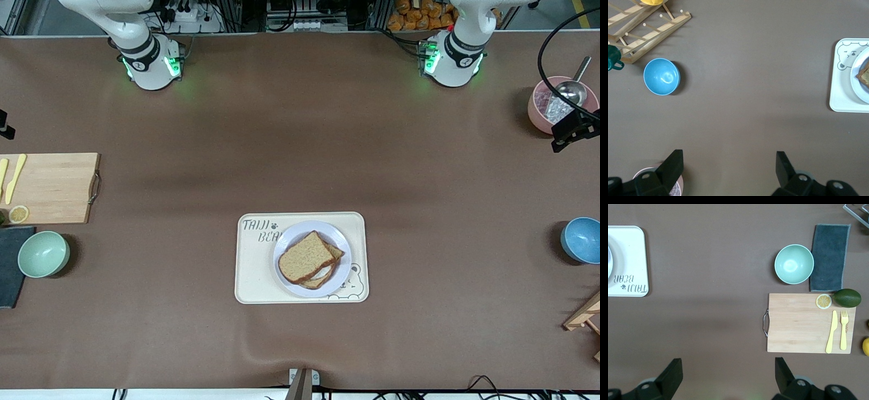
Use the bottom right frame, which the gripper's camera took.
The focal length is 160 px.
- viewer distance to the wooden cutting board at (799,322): 61.2 centimeters.
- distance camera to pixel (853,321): 60.2 centimeters.
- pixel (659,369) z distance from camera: 67.9 centimeters.
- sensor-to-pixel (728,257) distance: 59.2 centimeters.
